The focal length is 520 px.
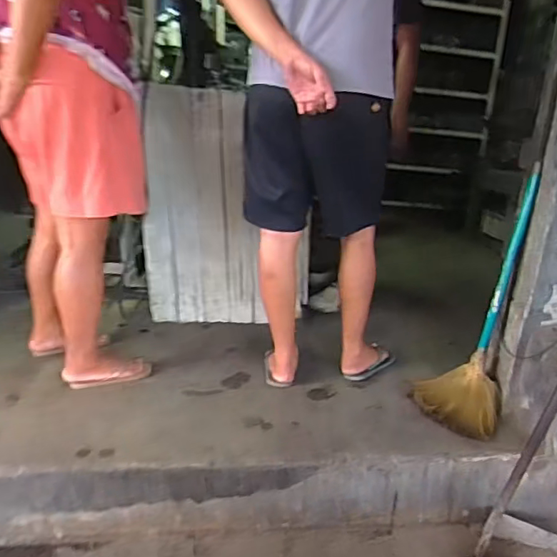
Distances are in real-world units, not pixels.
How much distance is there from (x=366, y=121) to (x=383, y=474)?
3.125 ft

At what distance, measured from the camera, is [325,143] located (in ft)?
4.710

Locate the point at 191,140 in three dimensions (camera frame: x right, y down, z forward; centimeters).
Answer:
(-29.9, -49.2, 205.6)

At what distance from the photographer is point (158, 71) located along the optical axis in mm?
2214

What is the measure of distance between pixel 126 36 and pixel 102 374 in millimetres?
963

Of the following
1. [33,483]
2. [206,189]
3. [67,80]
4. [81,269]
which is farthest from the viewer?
[206,189]

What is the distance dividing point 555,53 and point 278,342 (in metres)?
1.139

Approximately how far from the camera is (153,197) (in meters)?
2.094

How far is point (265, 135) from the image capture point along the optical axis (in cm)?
141.5

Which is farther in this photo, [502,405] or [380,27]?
[502,405]

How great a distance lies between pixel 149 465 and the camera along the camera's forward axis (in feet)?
4.255

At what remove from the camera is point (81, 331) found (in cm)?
164.3

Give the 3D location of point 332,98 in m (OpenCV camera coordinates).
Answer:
(0.136, -0.416, 1.276)

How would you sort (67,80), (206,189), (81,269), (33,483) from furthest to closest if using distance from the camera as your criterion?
(206,189) > (81,269) > (67,80) > (33,483)

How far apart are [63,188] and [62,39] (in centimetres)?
35.4

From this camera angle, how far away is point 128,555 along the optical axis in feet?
4.304

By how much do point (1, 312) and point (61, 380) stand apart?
2.315 ft

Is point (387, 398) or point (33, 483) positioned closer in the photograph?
point (33, 483)

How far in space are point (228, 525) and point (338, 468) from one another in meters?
0.334

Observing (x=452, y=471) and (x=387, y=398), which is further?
(x=387, y=398)

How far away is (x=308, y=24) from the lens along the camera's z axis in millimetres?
1350

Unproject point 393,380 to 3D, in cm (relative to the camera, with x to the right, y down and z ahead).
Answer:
(39.8, 35.5, 172.2)

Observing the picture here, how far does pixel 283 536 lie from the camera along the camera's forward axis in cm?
136.8
